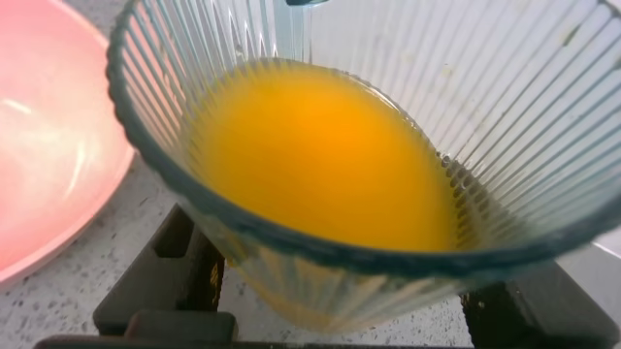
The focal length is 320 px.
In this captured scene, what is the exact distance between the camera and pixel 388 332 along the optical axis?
0.231m

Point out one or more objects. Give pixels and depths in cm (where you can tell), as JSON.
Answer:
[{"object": "ribbed cup", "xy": [388, 262]}, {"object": "pink bowl", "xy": [49, 145], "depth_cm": 15.5}, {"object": "liquid", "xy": [320, 150]}]

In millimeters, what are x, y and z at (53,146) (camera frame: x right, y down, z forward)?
(-127, -16, 155)

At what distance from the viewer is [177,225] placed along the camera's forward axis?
0.280 feet

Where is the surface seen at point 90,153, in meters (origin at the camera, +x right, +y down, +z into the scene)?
(-0.104, -0.012, 0.150)

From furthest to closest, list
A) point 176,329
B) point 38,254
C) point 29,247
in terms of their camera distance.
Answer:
1. point 29,247
2. point 38,254
3. point 176,329

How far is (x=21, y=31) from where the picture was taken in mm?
144

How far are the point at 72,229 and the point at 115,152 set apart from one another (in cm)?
4.2

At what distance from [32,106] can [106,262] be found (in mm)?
86

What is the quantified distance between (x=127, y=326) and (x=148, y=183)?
0.485 feet

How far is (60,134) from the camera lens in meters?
0.155

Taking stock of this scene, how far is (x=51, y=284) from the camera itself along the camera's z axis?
147 millimetres

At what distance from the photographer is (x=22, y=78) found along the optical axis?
15.3 cm

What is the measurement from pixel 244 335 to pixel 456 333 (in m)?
0.190

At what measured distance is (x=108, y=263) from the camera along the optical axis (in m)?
0.162

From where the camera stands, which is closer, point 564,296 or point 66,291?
point 564,296

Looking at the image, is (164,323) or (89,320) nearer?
(164,323)

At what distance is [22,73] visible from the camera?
0.152 m
